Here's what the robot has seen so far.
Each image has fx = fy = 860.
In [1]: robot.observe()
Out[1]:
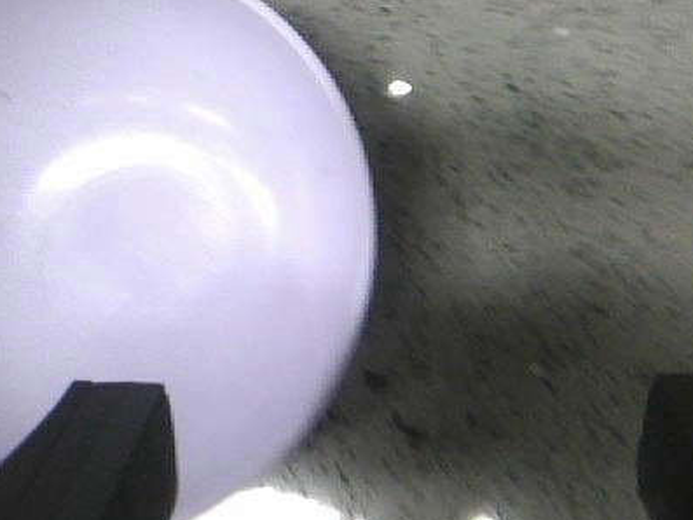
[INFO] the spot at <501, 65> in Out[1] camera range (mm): 248
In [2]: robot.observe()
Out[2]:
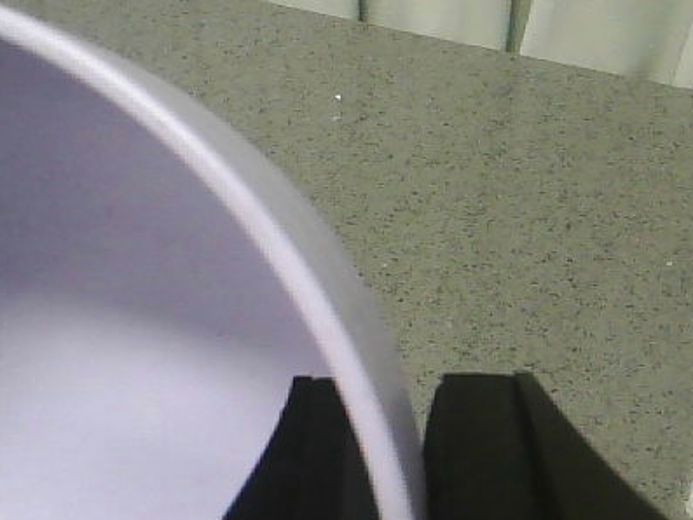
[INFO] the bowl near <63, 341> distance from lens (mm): 160
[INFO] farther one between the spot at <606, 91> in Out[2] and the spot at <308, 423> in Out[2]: spot at <606, 91> in Out[2]
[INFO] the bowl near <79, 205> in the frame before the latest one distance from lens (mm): 236
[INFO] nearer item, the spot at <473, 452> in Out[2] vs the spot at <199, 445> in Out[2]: spot at <473, 452> in Out[2]
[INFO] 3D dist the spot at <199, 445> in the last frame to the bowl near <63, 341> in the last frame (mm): 31
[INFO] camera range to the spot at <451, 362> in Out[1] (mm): 240
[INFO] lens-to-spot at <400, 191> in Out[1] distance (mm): 245
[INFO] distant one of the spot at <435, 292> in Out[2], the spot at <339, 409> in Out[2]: spot at <435, 292> in Out[2]
